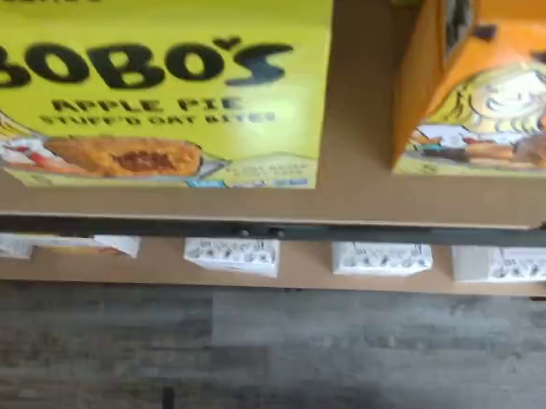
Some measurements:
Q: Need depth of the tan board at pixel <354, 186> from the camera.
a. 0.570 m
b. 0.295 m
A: b. 0.295 m
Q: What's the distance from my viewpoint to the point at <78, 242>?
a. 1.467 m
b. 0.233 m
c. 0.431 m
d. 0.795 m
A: d. 0.795 m
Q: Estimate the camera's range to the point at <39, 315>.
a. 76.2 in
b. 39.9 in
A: b. 39.9 in
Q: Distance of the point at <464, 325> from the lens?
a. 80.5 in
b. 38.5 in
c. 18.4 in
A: b. 38.5 in
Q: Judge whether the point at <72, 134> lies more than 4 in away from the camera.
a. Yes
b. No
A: a. Yes
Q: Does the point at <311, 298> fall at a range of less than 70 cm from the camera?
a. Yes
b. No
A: b. No
